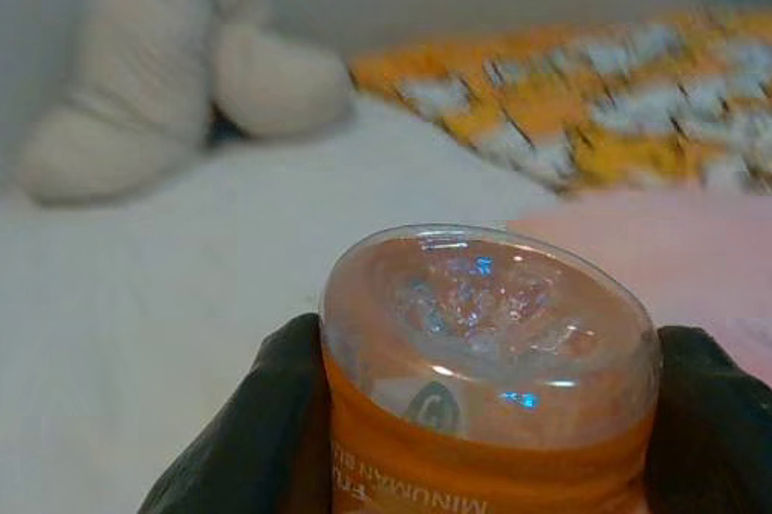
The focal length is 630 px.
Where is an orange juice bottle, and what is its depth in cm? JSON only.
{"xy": [477, 433], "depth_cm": 6.9}
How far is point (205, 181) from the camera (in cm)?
81.5
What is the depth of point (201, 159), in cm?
87.0
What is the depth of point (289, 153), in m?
0.856
